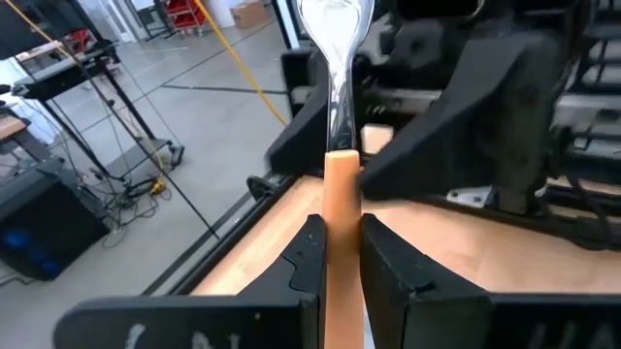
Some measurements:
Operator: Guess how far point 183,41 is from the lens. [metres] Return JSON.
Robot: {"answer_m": 6.19}
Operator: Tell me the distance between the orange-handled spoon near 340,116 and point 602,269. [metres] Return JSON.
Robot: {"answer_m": 0.40}
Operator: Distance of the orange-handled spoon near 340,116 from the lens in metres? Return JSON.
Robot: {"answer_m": 0.10}
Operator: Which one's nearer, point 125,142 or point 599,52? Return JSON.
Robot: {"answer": "point 599,52"}
